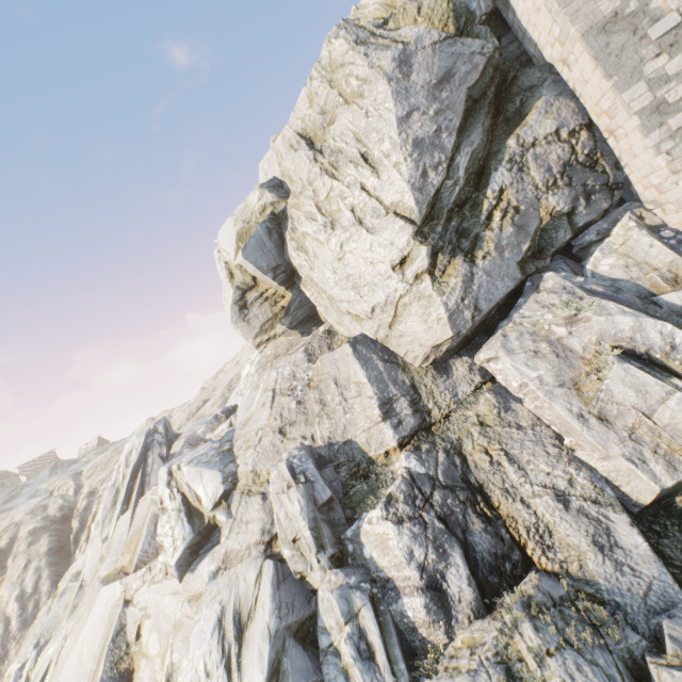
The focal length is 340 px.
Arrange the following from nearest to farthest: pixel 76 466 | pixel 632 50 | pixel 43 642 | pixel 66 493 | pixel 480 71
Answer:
pixel 632 50 < pixel 480 71 < pixel 43 642 < pixel 66 493 < pixel 76 466

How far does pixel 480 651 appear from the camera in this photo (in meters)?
7.70

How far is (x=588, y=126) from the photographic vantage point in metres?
12.4

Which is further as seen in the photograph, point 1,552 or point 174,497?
point 1,552

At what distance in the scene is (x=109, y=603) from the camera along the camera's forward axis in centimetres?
1578

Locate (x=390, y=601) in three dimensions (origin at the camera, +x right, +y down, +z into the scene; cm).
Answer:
(142, 745, 975)

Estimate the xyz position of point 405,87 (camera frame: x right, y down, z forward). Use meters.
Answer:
(2.38, -9.35, 12.59)

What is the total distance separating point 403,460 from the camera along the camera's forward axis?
38.2ft

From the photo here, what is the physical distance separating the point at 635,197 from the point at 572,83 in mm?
4730

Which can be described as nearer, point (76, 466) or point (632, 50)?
point (632, 50)

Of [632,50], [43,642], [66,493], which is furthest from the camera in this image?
[66,493]

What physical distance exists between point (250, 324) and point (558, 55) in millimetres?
18303

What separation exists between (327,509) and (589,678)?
7426 millimetres

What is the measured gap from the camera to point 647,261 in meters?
11.4

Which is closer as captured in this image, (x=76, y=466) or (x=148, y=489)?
(x=148, y=489)

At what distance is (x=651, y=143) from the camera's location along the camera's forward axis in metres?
10.6

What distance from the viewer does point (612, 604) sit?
8.28m

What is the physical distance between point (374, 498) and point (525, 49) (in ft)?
59.5

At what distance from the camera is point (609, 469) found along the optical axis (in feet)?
31.5

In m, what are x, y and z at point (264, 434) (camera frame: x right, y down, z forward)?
(-3.52, 4.31, 15.77)

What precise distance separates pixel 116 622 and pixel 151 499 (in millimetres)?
4934

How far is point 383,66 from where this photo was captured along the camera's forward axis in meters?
12.8

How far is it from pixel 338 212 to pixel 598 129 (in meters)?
9.94
